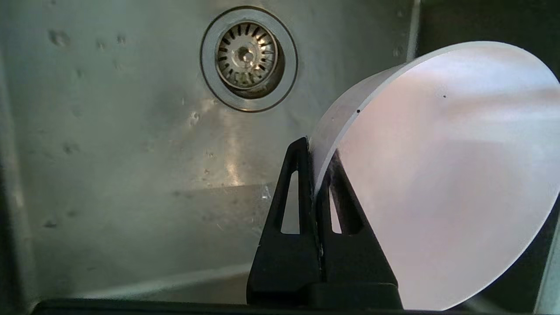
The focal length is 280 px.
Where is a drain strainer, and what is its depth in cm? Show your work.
Pixel: (247, 49)
Edge pixels: (201, 59), (296, 59)
Size in the image = 296 - 201 = 95 px
Real size: about 11.4 cm
Depth = focal length * real size / size in the image = 280 * 11.4 / 95 = 33.6 cm
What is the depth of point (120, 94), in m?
0.280
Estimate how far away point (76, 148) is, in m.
0.276
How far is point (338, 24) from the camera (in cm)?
36.0
